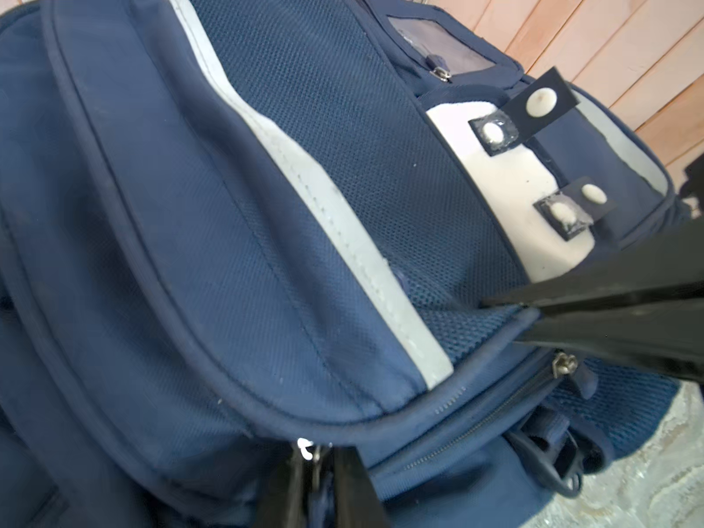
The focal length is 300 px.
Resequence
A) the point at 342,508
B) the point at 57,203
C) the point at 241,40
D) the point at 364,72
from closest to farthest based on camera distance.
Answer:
the point at 342,508
the point at 57,203
the point at 241,40
the point at 364,72

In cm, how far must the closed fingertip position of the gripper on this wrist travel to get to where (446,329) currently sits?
5.3

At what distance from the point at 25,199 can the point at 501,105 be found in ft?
0.808

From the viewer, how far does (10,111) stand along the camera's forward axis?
3.55 inches

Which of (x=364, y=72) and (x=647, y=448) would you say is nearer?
(x=364, y=72)

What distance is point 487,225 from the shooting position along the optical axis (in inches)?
5.72

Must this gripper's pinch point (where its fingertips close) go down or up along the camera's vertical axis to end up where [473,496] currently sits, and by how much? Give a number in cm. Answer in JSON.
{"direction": "down", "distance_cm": 3.8}

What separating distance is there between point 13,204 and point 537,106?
24.3 cm

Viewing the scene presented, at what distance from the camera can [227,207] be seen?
0.282 feet

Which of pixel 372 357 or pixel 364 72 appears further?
pixel 364 72

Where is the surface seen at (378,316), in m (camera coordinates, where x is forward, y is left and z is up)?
(0.079, -0.006, -0.013)

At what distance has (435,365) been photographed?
8.3 centimetres

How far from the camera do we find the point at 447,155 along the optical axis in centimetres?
15.5

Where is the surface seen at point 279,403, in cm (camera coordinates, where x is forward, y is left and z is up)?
(6.8, 1.8, -3.1)

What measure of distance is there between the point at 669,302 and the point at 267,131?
0.419 feet

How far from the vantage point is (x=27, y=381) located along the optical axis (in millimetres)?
78

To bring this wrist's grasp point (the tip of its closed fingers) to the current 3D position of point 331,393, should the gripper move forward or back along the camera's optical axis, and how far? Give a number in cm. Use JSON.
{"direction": "back", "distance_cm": 1.7}

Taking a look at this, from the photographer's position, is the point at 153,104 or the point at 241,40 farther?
the point at 241,40

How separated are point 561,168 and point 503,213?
7.2cm

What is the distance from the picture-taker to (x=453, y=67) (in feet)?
0.781

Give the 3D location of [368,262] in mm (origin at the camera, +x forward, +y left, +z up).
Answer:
(82, -4, 0)

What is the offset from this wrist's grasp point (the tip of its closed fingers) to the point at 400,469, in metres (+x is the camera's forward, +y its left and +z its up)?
(0.020, -0.030, -0.019)

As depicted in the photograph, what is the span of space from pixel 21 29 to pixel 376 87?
15.2 centimetres

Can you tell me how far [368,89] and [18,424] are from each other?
0.609 feet

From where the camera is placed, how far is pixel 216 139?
95 millimetres

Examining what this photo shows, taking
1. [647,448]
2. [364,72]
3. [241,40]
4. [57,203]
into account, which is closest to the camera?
[57,203]

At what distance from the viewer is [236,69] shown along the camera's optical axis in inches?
4.70
